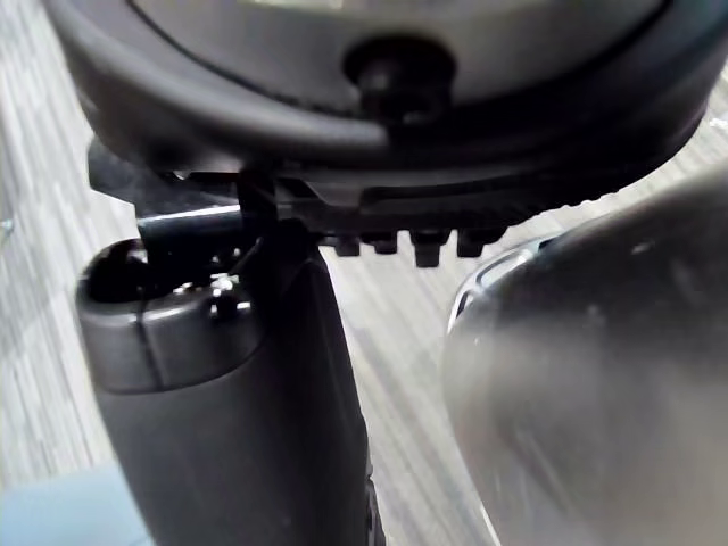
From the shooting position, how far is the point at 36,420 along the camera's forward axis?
1117 millimetres

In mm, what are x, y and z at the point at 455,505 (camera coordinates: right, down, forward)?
(163, 437, 663)

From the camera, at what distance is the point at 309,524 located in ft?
0.232

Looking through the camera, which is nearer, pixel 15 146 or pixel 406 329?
pixel 406 329

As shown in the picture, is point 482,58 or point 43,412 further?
point 43,412

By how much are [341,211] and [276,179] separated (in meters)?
0.014

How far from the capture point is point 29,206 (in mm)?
1037

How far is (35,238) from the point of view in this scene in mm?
1042

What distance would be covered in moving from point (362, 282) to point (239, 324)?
62.3cm

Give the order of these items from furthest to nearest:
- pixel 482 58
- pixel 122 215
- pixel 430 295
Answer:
pixel 122 215 → pixel 430 295 → pixel 482 58

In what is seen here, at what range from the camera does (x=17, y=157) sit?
1031mm

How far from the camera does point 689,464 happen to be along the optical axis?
0.119 m

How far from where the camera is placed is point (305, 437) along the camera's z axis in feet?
0.209

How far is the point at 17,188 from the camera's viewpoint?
1.047 m

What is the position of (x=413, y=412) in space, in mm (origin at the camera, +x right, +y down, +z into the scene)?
(83, 260, 670)

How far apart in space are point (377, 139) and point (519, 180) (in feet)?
0.088

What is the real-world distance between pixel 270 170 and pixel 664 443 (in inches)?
6.38

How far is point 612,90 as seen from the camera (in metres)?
0.049

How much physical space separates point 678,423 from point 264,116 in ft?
0.539

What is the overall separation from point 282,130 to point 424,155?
23 mm

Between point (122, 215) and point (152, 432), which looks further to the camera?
point (122, 215)

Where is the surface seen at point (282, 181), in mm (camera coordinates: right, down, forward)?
(-16, -17, 61)

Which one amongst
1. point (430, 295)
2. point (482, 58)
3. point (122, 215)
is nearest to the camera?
point (482, 58)
